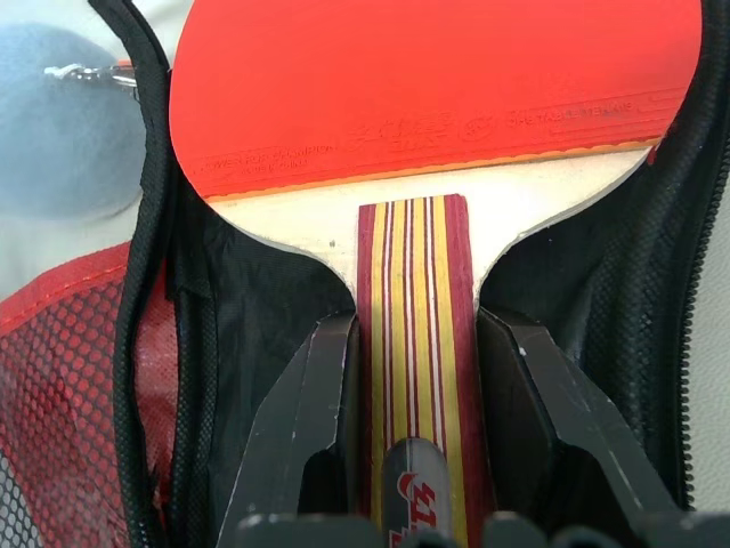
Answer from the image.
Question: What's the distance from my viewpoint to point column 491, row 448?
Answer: 7.8 cm

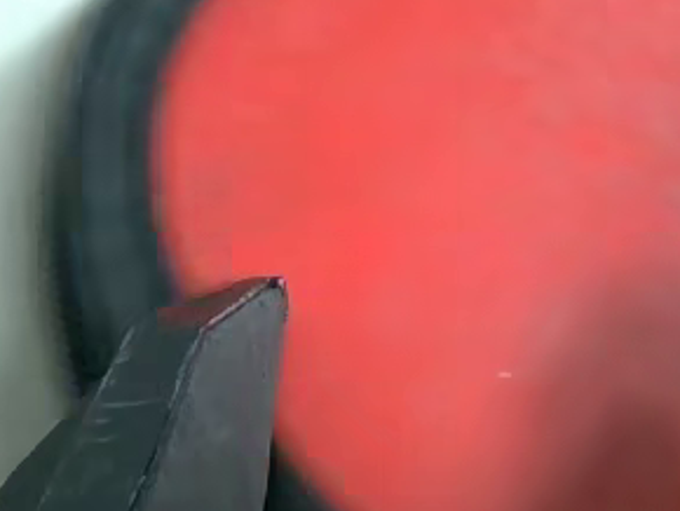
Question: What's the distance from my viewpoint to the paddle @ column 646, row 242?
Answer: 13.4 cm

